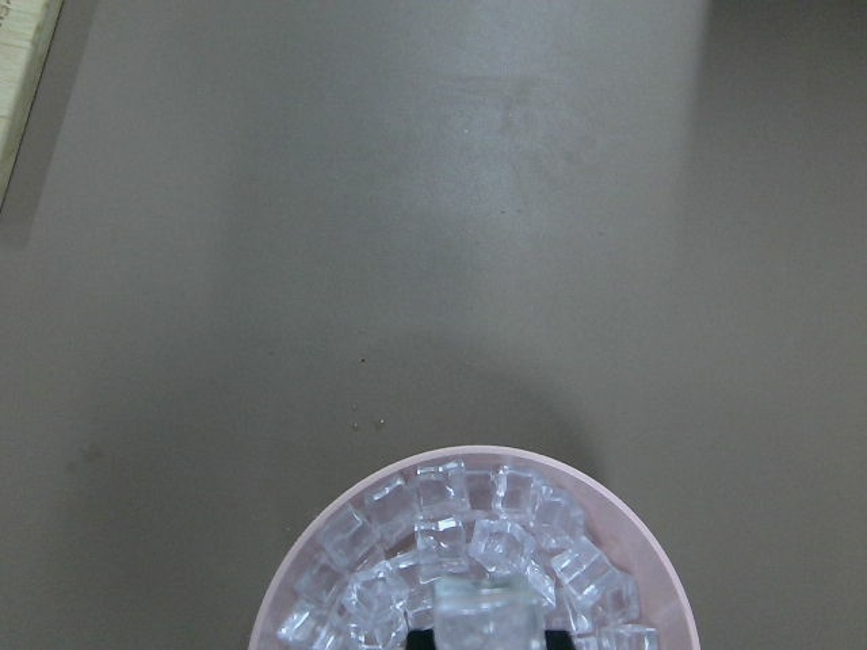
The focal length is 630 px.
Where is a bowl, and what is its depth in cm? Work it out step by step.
Pixel: (298, 582)
Opposite edges: (293, 548), (660, 548)
Size in pixels = 660 - 293 = 367 px
Actual size ~ 16.4 cm
Depth = focal length * actual size / size in pixels = 630 * 16.4 / 367 = 28.2 cm
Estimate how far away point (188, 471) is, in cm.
35.9
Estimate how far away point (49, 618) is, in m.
0.34
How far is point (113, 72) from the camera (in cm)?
39.1
